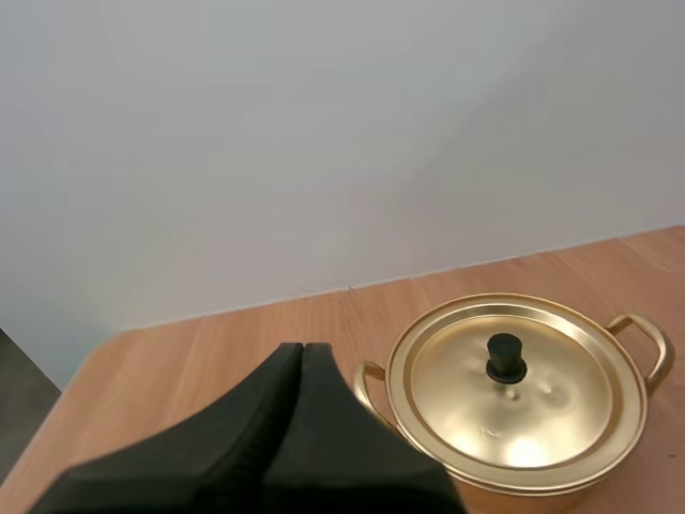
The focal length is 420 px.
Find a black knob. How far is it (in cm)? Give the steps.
Location: (505, 366)
Edges: (506, 333), (506, 382)
Size in the image = 382 - 333 = 49 px
Real size ≈ 3.4 cm
Depth = focal length * real size / size in the image = 420 * 3.4 / 49 = 29.1 cm
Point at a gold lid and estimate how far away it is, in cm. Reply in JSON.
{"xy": [543, 434], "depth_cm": 25.5}
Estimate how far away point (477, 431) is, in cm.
26.5
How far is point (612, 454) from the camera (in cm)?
23.5
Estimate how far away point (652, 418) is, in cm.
32.3
